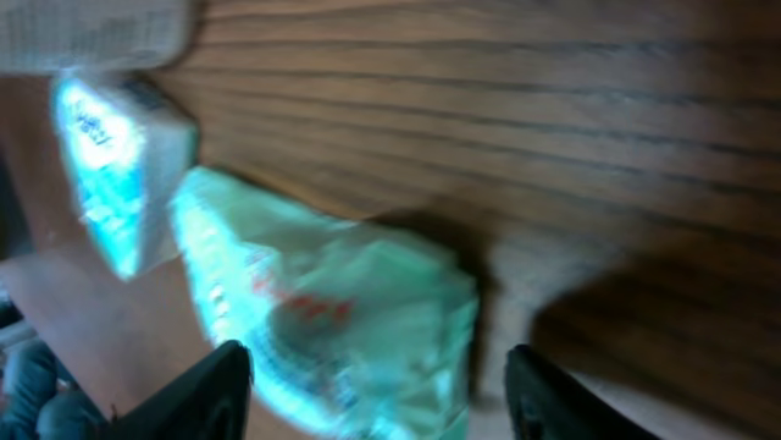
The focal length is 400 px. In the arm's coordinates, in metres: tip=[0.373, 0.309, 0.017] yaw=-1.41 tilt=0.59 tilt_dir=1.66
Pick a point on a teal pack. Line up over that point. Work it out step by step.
Teal pack: at (343, 298)
Going straight down, the gripper lands at: (386, 363)
Offset right in the image: about -0.012 m
Offset up in the image: about 0.013 m
Image right, in the arm's axes = (cos(yaw), sin(yaw)) = (cos(-1.41), sin(-1.41)) = (0.160, -0.987)
Image up, in the arm's axes = (-sin(yaw), cos(yaw)) = (0.987, 0.160)
Move = offset right * image right + offset up * image up = -0.012 * (0.160, -0.987) + 0.013 * (0.987, 0.160) = (0.011, 0.014) m
New position = tip + move = (0.373, 0.309) + (0.011, 0.014) = (0.384, 0.323) m
Length of the move = sqrt(0.011^2 + 0.014^2) = 0.018 m
Lined up to begin with (within 0.02 m)? 0.018 < 0.02, so yes
